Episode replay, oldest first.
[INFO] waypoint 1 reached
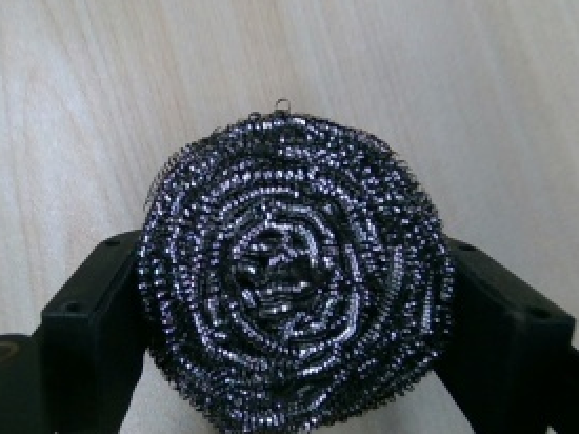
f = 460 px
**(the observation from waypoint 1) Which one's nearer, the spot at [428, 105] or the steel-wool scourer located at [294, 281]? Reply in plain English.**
Looks like the steel-wool scourer located at [294, 281].

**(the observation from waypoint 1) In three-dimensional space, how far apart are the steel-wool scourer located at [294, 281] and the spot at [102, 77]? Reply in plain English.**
I'd say 0.088 m.

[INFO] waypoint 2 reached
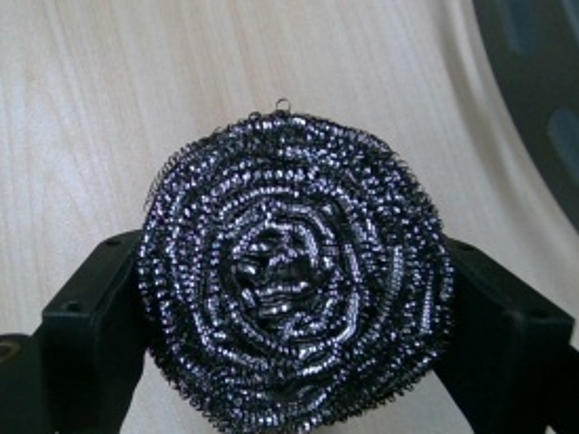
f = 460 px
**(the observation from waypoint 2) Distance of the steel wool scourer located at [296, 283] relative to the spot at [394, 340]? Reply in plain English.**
About 0.016 m apart.

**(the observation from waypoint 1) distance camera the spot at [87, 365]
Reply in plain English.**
It's 0.061 m away.

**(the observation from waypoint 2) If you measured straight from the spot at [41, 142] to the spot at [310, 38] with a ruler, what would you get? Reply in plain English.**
It's about 0.108 m.

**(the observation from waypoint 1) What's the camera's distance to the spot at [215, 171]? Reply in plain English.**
It's about 0.067 m away.

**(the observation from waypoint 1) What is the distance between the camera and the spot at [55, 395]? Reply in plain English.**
It's about 0.062 m away.

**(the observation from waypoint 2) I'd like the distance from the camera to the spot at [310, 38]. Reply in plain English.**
It's roughly 0.174 m from the lens.

